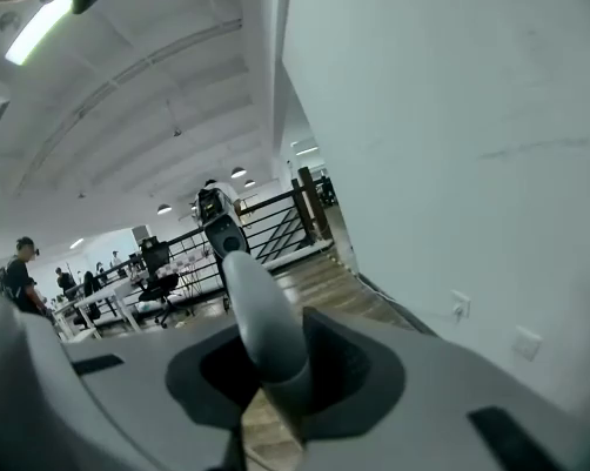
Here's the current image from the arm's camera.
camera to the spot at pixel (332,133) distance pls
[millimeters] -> ~968 millimeters
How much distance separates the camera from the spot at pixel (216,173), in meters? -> ~6.183 meters
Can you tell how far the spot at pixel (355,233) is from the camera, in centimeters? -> ~127.3 centimeters
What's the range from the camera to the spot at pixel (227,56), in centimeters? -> ~187.3 centimeters
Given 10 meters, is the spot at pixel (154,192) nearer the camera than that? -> Yes
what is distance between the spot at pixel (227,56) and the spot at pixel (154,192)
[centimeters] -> ~502.3 centimeters
